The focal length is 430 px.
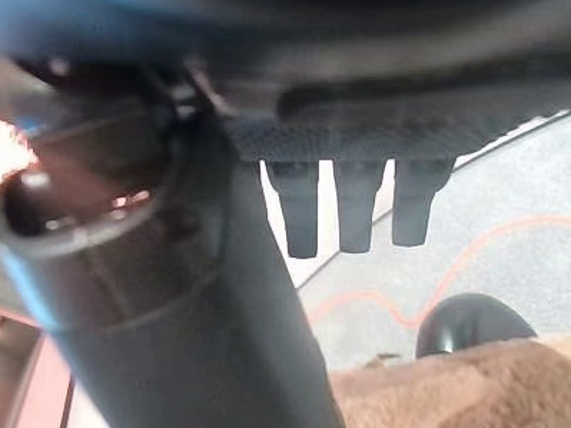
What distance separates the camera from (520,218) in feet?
2.214

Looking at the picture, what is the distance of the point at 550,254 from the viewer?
1.964 feet

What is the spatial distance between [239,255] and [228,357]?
0.57 inches

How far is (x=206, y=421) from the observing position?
62mm

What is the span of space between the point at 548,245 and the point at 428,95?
2.203 feet

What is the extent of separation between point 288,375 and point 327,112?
40 mm

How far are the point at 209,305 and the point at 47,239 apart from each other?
20 millimetres

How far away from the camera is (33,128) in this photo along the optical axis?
56 mm

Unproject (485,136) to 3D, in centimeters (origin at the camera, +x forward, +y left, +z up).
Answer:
(6.2, -2.9, 1.1)

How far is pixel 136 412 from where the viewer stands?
0.061 meters

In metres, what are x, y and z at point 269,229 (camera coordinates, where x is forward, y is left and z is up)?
(0.072, 0.003, -0.003)

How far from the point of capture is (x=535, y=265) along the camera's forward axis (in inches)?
23.85

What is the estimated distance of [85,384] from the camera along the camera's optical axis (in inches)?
2.35

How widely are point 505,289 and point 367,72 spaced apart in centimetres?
66.9

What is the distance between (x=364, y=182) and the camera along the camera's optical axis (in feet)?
0.346

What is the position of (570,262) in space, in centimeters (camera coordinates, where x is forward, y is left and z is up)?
(56.7, -39.3, -6.6)

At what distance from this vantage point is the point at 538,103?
5.2 centimetres

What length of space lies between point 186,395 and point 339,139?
4.2cm
